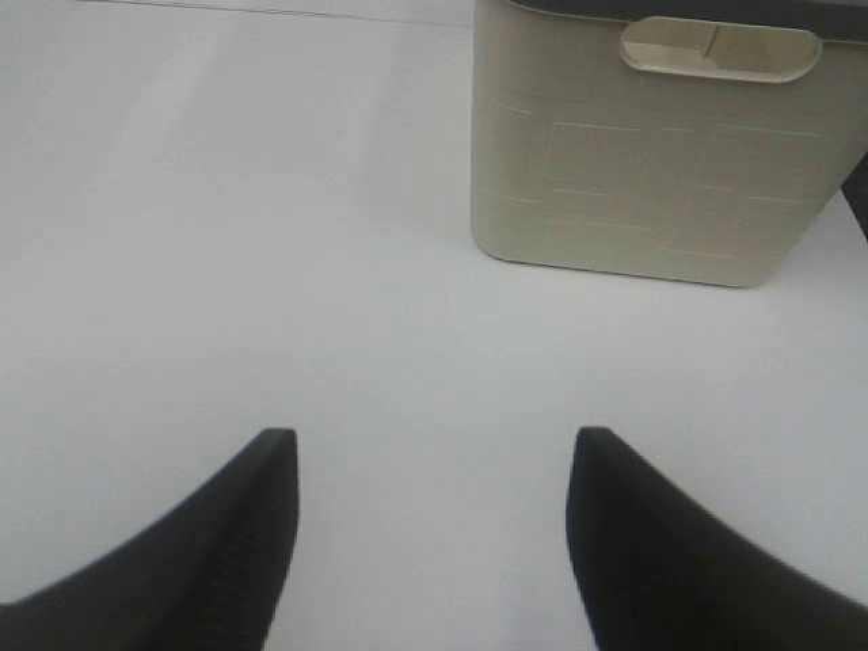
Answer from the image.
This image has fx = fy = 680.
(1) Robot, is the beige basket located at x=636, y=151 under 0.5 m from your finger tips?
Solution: yes
